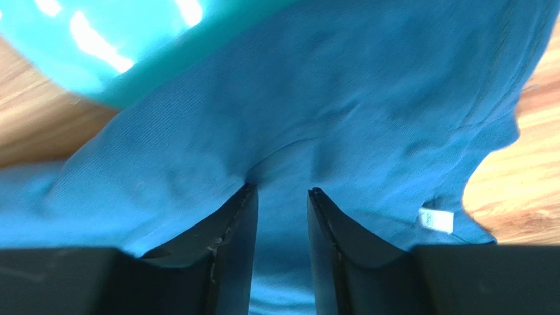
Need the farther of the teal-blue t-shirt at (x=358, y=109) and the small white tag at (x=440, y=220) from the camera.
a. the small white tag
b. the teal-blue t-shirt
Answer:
a
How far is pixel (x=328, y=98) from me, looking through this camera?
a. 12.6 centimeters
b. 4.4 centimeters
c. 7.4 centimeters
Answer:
a
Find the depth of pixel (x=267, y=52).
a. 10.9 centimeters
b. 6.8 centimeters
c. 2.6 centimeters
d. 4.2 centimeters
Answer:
a
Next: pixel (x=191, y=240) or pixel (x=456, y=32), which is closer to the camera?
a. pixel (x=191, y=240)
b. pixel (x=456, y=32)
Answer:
a
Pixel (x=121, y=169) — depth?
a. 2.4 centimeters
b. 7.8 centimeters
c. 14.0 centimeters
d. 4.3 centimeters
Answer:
c
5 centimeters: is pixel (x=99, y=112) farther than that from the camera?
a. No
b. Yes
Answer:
b
